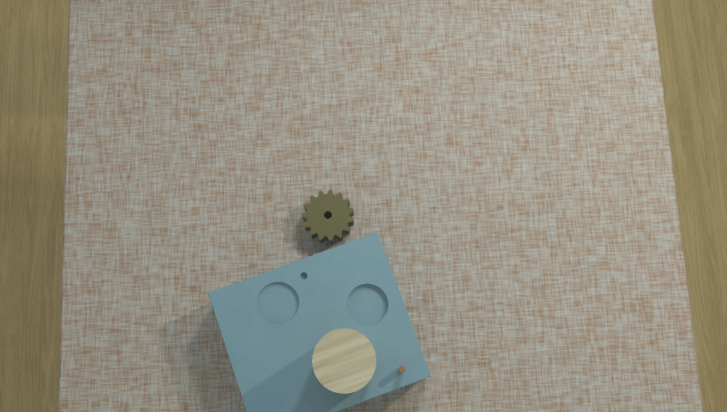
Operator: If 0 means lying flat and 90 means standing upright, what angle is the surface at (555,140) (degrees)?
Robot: 0
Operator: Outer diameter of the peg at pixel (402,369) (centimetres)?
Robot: 0.5
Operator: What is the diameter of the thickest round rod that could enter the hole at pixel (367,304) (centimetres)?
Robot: 3.6
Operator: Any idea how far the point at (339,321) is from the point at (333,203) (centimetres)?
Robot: 11.4
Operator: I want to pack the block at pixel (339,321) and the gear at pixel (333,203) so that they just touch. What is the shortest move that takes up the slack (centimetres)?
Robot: 1.1
